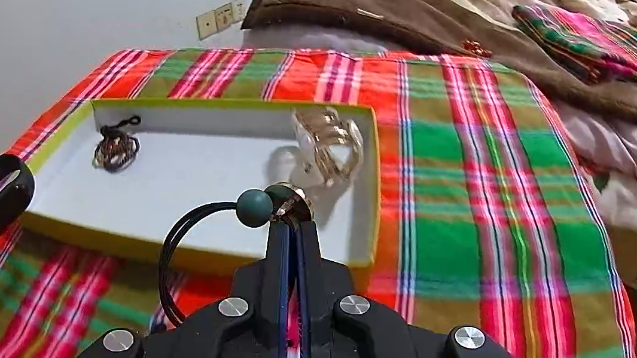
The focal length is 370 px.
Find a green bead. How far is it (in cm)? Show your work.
Position in the image: (255, 205)
Endpoints: (254, 189), (254, 228)
Span in the image = 228 - 189 = 39 px
True span ≈ 1.4 cm
Depth = focal length · true span / span in the image = 370 · 1.4 / 39 = 13.3 cm
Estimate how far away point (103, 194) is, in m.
0.272
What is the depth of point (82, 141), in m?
0.325
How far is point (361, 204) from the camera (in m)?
0.245
